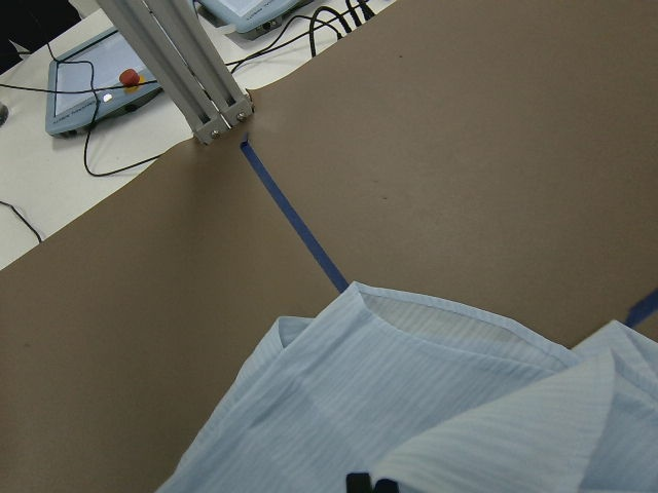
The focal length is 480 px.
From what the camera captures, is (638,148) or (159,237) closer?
(638,148)

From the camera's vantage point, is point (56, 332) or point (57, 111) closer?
point (56, 332)

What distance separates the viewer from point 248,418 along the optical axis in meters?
0.339

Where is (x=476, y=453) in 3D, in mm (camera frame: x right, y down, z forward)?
(66, 94, 213)

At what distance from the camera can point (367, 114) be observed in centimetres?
46.2

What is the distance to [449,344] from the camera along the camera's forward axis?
12.74 inches

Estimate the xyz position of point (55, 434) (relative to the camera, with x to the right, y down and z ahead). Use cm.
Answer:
(-22.7, 15.7, 39.0)

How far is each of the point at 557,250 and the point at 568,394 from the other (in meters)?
0.133

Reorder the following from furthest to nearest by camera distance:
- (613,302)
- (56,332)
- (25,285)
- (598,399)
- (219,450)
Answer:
(25,285) → (56,332) → (219,450) → (613,302) → (598,399)

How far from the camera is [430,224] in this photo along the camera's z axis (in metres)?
0.380

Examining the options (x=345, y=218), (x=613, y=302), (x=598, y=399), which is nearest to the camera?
(x=598, y=399)

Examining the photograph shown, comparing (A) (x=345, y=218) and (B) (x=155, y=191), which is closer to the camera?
(A) (x=345, y=218)

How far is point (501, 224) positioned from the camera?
1.182 feet

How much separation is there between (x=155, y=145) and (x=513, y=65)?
1.687ft

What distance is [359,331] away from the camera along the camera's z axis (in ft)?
1.144

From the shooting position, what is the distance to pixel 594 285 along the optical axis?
0.317m

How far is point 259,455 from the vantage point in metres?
0.326

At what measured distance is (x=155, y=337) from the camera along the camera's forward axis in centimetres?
40.8

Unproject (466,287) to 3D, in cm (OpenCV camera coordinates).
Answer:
(9.8, 3.0, 34.3)

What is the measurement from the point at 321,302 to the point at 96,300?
0.751 ft

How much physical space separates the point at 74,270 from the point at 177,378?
0.613 feet

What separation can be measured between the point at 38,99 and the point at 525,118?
0.886 meters

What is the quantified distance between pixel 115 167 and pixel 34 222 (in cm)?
14.6
